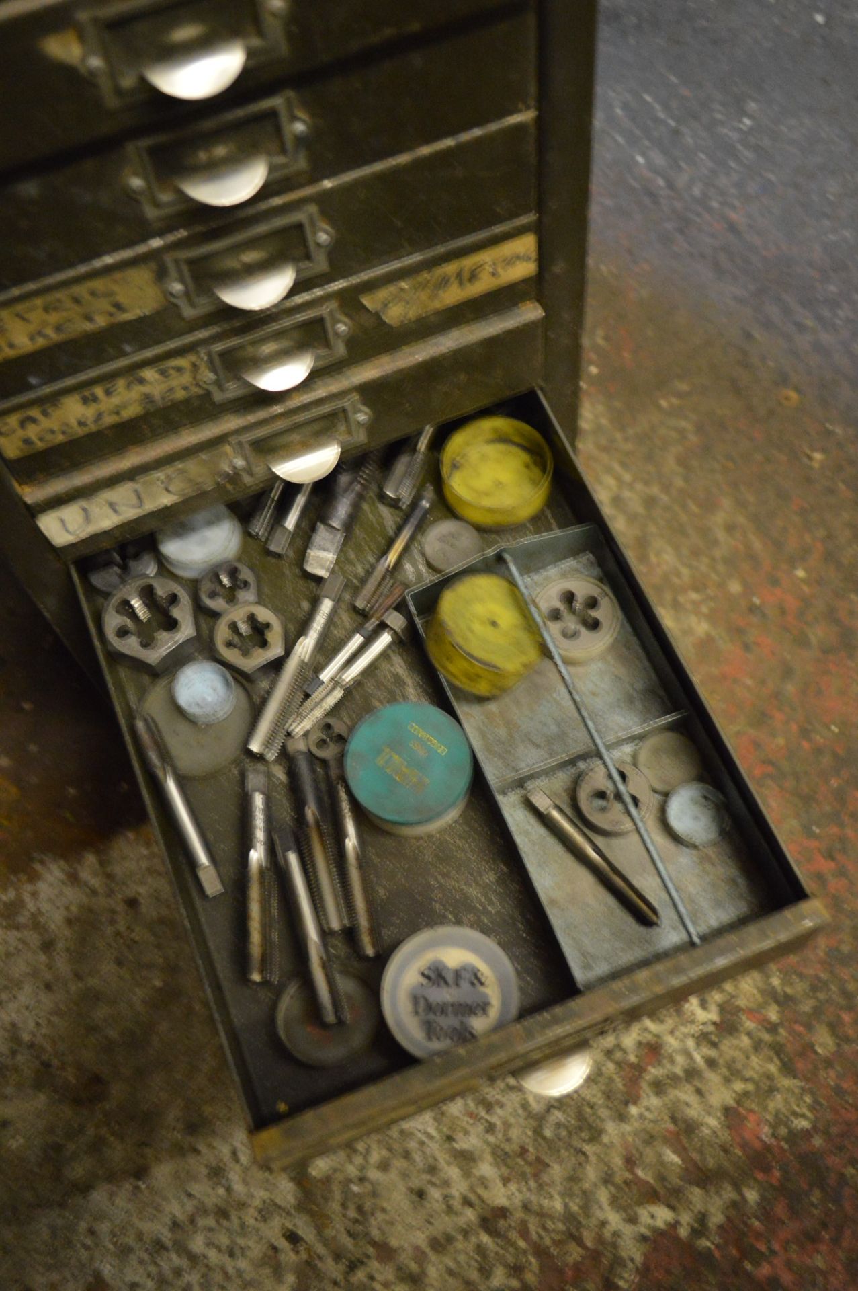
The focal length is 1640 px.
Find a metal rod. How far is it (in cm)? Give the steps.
Pixel: (603, 753)
Edges: (502, 551), (699, 943)
Span in pixels = sqrt((699 - 502)^2 + (943 - 551)^2) = 439 px
True span: about 19.1 cm
Depth = focal length * true span / span in pixels = 1640 * 19.1 / 439 = 71.4 cm
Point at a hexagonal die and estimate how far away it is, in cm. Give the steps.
Pixel: (150, 622)
Edges: (123, 583), (177, 662)
Span in pixels = sqrt((177 - 123)^2 + (662 - 583)^2) = 96 px
True span: about 4.5 cm
Depth = focal length * true span / span in pixels = 1640 * 4.5 / 96 = 76.9 cm
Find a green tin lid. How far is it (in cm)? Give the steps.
Pixel: (409, 767)
Edges: (379, 709), (440, 826)
Span in pixels = sqrt((440 - 379)^2 + (826 - 709)^2) = 132 px
True span: about 6.0 cm
Depth = focal length * true span / span in pixels = 1640 * 6.0 / 132 = 74.5 cm
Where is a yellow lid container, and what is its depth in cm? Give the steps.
Pixel: (483, 634)
Edges: (465, 573), (501, 694)
Span in pixels = sqrt((501 - 465)^2 + (694 - 573)^2) = 126 px
True span: about 5.8 cm
Depth = focal length * true span / span in pixels = 1640 * 5.8 / 126 = 75.5 cm
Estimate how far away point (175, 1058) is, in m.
0.87
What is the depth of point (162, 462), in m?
0.73
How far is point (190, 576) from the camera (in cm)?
80.3
